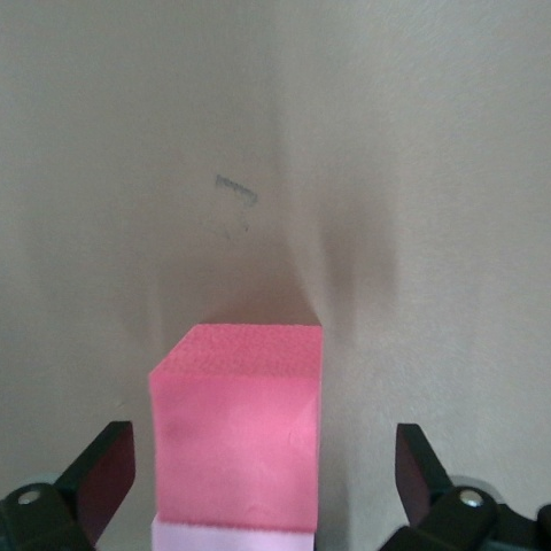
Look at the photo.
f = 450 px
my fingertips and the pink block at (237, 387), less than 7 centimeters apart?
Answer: yes
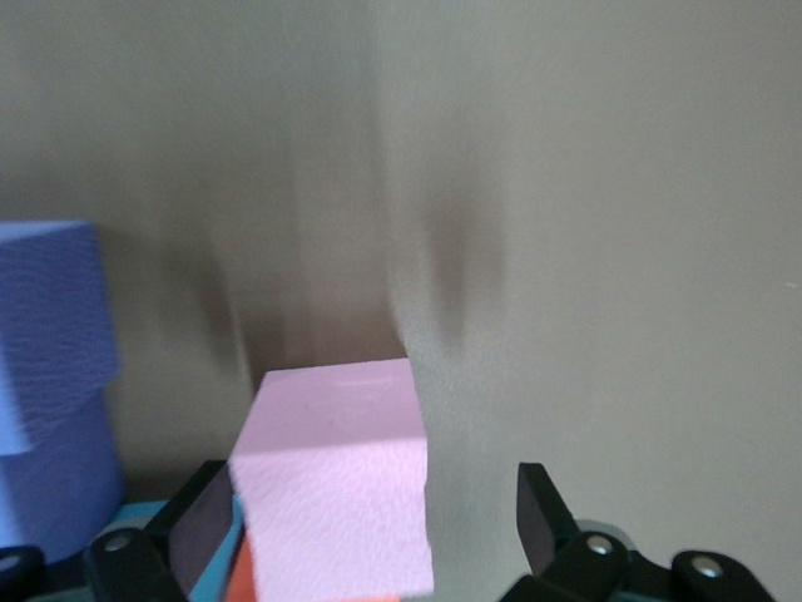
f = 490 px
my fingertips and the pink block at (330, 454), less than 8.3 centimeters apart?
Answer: yes
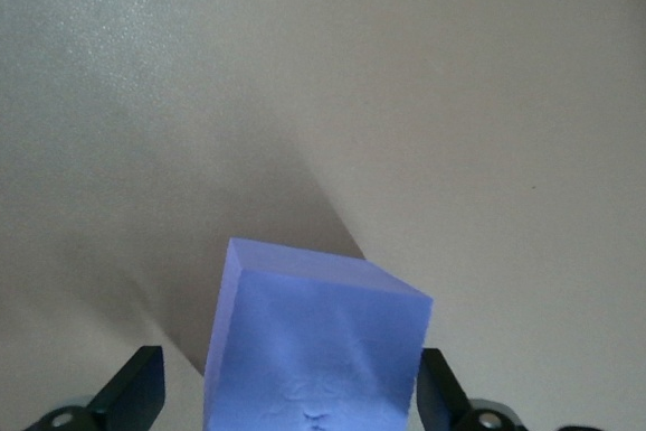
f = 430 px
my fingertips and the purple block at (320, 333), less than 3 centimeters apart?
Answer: no
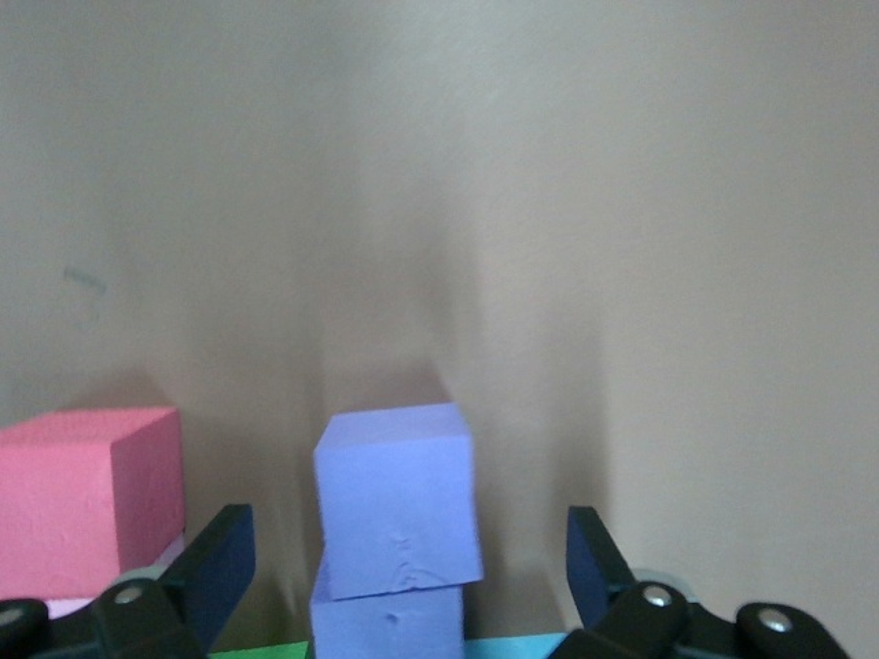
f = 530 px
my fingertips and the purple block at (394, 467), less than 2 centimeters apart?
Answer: no
